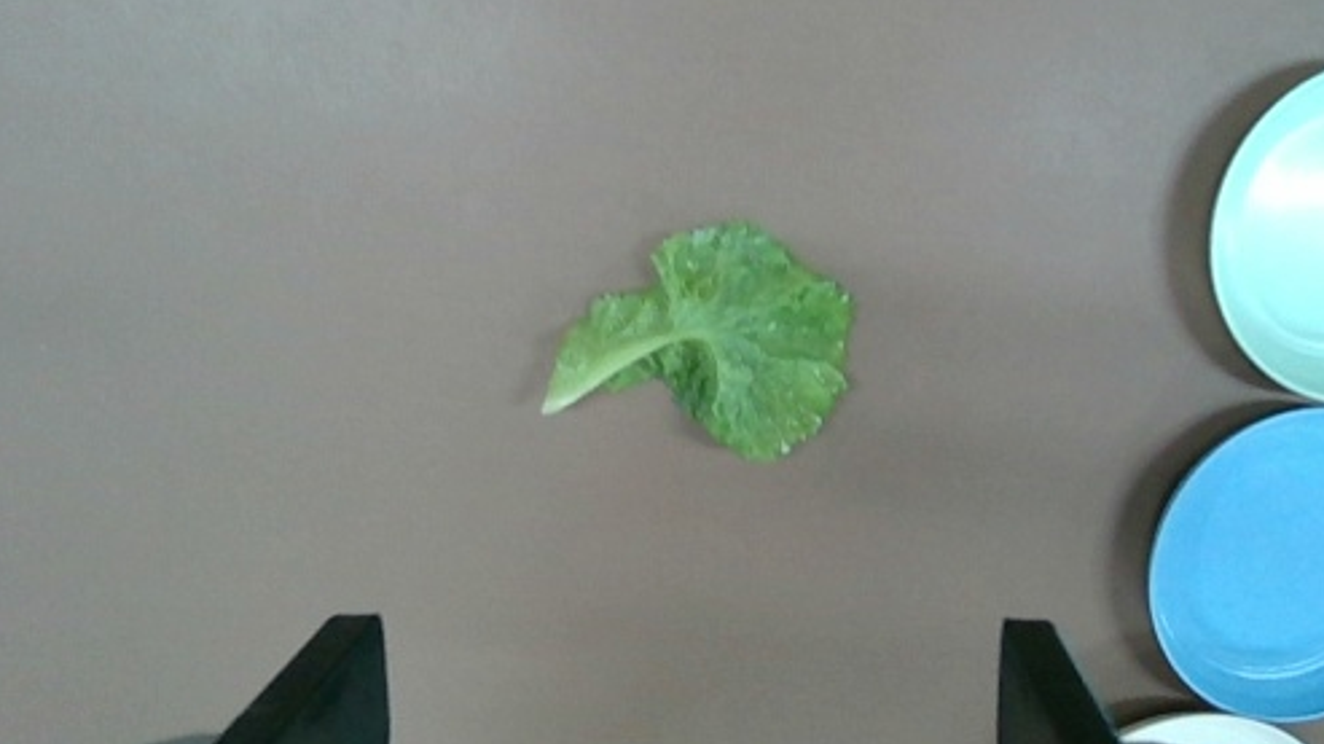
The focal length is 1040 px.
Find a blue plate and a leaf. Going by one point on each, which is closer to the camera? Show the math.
Blue plate: pixel (1306, 543), depth ≈ 63.5 cm
Leaf: pixel (739, 329), depth ≈ 56.6 cm
Depths: 56.6 < 63.5
Closer to the camera: leaf
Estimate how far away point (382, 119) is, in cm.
54.4
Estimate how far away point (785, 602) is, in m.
0.611
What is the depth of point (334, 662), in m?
0.134
